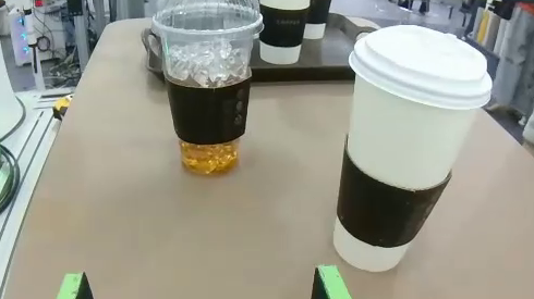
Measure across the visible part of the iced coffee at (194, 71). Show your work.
True span ≈ 7.5 cm
Endpoints: (162, 66), (249, 80)
Span in the image = √((249 - 162)² + (80 - 66)²) = 88 px
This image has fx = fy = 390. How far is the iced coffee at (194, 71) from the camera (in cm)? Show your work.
Depth = focal length × true span / span in the image = 390 × 7.5 / 88 = 33.2 cm
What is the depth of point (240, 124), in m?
0.350
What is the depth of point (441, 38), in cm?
22.6
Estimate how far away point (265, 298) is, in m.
0.266
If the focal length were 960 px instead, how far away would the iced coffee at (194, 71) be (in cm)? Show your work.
Depth = focal length × true span / span in the image = 960 × 7.5 / 88 = 81.8 cm
